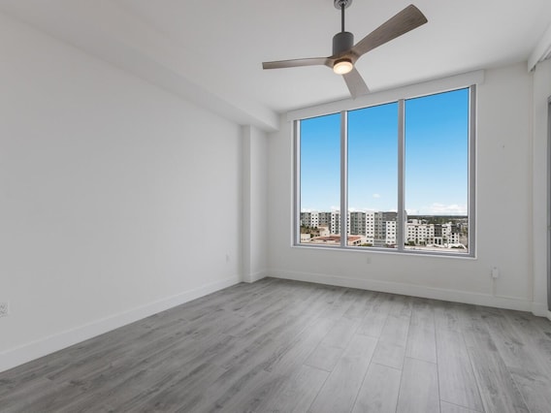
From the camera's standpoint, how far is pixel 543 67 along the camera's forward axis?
2987mm

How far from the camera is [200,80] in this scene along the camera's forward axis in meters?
3.24

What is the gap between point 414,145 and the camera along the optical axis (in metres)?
4.03

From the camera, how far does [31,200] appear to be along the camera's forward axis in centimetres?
225

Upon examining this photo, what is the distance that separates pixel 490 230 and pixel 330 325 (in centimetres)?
233

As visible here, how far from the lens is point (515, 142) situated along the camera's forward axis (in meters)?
3.26

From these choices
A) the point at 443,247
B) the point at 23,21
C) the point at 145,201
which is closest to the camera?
the point at 23,21

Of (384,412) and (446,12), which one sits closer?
(384,412)

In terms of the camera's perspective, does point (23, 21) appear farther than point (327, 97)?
No

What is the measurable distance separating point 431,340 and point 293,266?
2592 millimetres

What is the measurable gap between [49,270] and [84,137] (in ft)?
3.96

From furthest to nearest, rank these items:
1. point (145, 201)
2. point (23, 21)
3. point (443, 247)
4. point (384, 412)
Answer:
1. point (443, 247)
2. point (145, 201)
3. point (23, 21)
4. point (384, 412)

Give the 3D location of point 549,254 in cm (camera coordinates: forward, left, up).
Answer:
(300, -298, -52)

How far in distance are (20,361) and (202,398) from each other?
153 cm

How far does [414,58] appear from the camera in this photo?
3153mm

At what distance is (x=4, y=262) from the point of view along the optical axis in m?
2.11

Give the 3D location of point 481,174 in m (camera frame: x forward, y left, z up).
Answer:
(3.43, -2.56, 0.40)

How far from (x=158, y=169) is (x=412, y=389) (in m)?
3.17

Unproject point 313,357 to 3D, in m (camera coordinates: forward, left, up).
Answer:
(2.25, -0.31, -1.22)

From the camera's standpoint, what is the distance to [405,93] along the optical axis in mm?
3886

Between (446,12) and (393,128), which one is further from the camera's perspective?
(393,128)

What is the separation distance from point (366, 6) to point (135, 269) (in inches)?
132

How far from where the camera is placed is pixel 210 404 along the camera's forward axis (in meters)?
1.70
